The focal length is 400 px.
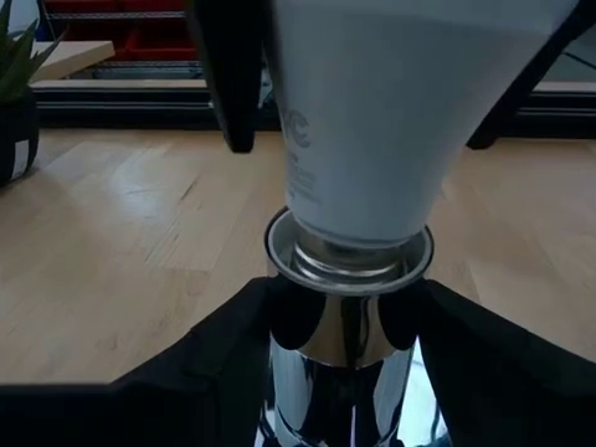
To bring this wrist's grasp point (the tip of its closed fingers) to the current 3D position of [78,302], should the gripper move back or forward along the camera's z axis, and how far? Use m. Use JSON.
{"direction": "forward", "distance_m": 0.082}

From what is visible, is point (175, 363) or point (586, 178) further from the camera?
point (586, 178)

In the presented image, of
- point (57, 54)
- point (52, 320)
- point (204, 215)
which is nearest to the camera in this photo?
point (52, 320)

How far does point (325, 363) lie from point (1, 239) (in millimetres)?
234

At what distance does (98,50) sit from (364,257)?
83.0 cm

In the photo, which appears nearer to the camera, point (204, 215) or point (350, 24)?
point (350, 24)

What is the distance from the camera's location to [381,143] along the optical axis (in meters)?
0.06

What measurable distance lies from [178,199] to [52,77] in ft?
1.73

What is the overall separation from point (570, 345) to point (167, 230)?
8.26 inches

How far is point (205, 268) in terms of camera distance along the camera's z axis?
208mm

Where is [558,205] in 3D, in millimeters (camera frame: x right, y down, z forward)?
(165, -11, 250)

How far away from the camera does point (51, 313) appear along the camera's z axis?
18.6 cm

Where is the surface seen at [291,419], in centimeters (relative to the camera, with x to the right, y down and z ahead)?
(-0.2, 5.2, 10.6)

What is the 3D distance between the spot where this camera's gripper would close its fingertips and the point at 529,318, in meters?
0.11

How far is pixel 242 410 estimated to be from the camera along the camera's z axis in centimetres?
7.4

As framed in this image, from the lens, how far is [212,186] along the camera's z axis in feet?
0.93

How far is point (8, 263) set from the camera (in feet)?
0.71

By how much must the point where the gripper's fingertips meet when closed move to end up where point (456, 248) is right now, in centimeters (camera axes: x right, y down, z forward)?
(7.4, -0.6, 10.8)

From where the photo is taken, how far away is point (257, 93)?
7.1cm

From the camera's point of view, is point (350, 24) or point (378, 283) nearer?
point (350, 24)

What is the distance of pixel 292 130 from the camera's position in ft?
0.23

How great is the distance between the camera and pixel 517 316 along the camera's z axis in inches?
6.86

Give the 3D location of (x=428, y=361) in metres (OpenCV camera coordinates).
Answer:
(0.031, 0.033, 0.094)

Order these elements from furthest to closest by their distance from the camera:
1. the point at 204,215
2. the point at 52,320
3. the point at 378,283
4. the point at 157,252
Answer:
the point at 204,215
the point at 157,252
the point at 52,320
the point at 378,283

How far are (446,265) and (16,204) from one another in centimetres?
27.5

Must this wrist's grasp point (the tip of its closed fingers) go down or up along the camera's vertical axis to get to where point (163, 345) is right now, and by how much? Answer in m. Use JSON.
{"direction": "down", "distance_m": 0.031}

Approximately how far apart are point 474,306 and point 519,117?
0.32 metres
